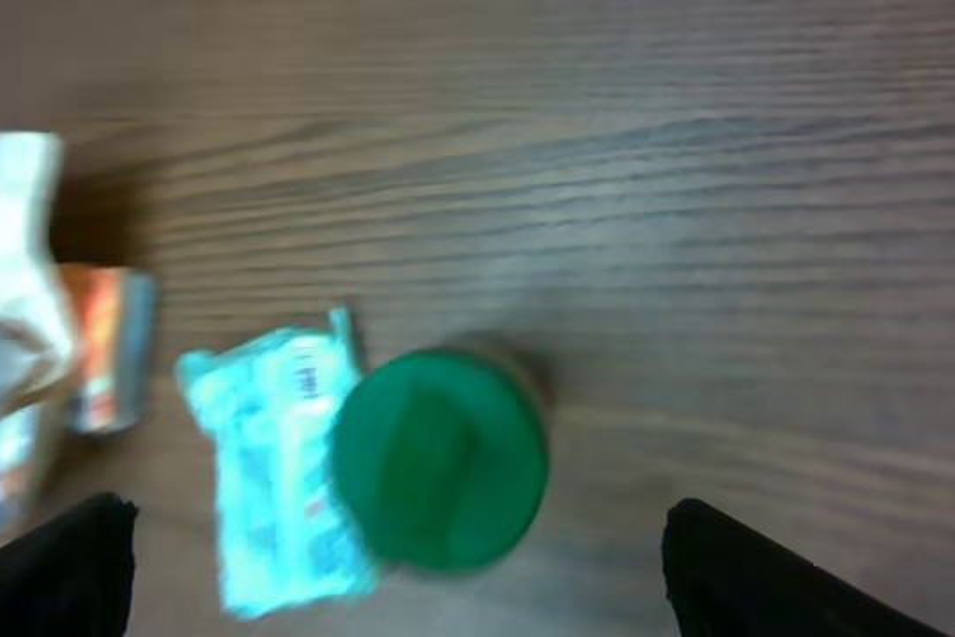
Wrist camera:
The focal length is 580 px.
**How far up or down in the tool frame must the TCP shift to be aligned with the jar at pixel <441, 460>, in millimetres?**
Down: 37 mm

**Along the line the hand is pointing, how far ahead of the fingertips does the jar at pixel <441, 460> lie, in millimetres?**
64 mm

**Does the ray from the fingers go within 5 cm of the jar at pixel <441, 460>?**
Yes

